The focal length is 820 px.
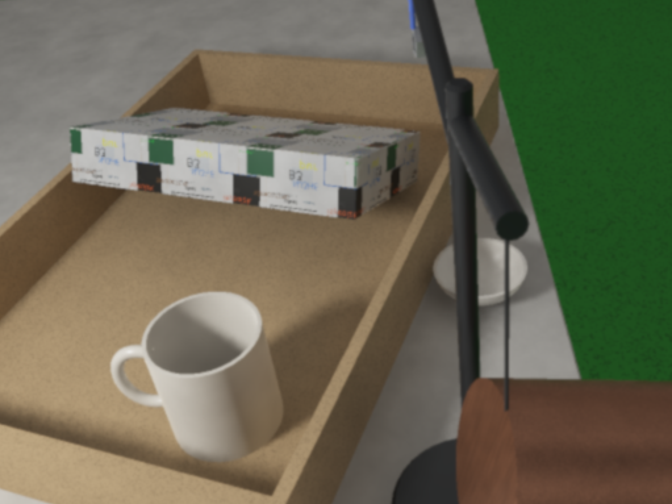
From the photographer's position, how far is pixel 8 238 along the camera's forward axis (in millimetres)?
803

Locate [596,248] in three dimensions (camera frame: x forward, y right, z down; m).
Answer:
(1.801, 0.578, -0.009)

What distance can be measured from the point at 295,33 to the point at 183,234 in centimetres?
50.1

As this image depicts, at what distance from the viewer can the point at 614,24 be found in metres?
2.645

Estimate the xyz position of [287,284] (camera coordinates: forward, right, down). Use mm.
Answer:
(794, -47, 32)

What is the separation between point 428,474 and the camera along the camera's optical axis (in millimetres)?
592

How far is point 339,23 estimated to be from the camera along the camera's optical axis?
4.154ft

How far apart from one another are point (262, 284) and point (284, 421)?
0.573 ft

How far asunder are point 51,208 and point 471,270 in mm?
560

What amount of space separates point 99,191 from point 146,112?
0.397 ft

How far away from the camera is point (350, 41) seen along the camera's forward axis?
3.970 ft

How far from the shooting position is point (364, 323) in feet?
2.082

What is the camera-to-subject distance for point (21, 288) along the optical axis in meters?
0.829

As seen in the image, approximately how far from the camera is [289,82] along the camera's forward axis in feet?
3.399

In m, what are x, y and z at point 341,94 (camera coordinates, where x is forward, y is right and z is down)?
(1.018, 0.007, -0.196)

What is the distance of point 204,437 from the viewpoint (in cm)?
62.2
